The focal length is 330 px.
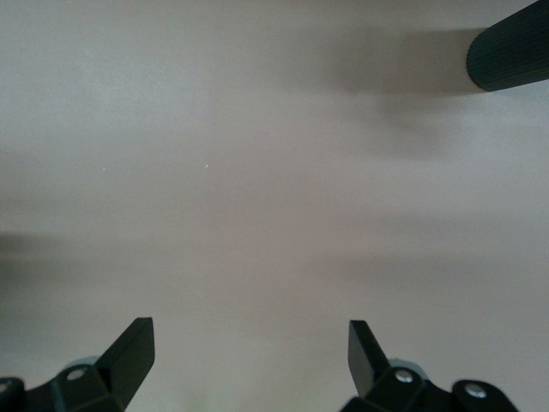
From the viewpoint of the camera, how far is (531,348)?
622mm

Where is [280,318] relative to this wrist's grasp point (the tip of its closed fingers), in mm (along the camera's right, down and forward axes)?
(17, 143, 444)

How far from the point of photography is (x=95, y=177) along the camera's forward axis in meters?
0.555

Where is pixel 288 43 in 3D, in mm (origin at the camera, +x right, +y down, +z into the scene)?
(19, -255, 514)

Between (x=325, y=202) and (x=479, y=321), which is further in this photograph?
(x=479, y=321)

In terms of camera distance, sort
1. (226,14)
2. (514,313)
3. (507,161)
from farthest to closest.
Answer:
(514,313) > (507,161) > (226,14)

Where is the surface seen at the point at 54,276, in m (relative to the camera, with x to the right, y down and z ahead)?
(-0.399, 0.125, 0.591)

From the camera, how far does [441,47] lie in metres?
0.515

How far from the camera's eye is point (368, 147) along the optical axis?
54.6cm

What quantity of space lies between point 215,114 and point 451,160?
39.7cm

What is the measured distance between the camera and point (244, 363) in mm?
628

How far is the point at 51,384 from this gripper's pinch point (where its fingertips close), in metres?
0.085

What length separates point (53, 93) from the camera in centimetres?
52.8

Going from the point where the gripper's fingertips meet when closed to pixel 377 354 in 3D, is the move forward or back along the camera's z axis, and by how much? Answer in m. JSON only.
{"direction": "back", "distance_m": 0.047}

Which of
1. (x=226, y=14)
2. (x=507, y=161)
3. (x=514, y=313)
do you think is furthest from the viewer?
(x=514, y=313)

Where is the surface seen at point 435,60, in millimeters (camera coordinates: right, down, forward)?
(250, -231, 519)

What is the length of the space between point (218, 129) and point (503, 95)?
46.4 cm

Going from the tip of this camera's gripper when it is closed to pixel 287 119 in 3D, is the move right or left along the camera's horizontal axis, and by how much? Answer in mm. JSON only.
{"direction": "right", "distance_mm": 29}

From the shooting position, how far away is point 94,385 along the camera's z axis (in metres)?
0.104

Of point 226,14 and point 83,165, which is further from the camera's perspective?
point 83,165

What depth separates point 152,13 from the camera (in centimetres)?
50.5

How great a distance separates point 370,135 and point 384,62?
0.114 metres

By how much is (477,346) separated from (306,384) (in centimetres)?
33.1

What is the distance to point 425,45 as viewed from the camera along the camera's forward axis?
0.514 m

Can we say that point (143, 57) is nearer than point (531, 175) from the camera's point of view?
Yes

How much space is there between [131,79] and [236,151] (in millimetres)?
200

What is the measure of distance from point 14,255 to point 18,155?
178 mm
